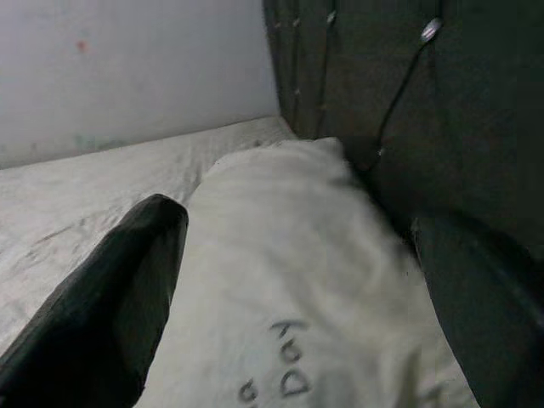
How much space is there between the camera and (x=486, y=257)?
7.3 centimetres

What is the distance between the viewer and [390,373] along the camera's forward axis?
25.7cm

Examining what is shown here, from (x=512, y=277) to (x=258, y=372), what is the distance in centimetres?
25.6

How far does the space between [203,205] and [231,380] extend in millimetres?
292

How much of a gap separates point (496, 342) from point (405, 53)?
382 mm

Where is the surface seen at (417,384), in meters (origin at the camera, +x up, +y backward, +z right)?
(-0.134, -0.251, 0.107)

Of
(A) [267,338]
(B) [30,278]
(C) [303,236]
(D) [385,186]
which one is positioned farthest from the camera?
(B) [30,278]

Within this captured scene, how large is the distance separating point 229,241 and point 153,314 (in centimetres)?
33.1

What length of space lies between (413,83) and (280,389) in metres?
0.332

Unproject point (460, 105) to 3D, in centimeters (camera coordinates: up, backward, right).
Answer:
(8.5, -30.9, 17.0)

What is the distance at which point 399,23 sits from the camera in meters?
0.383

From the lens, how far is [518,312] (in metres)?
0.063

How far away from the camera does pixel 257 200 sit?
18.21 inches

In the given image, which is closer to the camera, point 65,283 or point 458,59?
point 65,283

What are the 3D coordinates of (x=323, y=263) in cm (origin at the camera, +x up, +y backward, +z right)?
(-6.2, -34.2, 5.2)

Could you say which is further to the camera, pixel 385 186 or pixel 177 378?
pixel 385 186

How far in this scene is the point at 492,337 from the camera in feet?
0.231

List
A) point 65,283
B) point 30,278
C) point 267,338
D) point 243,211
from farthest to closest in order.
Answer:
1. point 30,278
2. point 243,211
3. point 267,338
4. point 65,283

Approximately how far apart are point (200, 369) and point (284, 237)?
0.154m

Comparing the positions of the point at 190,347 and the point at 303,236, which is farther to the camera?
the point at 303,236

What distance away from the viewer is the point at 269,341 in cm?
29.2

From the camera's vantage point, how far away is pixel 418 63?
0.360 m

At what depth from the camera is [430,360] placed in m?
0.255
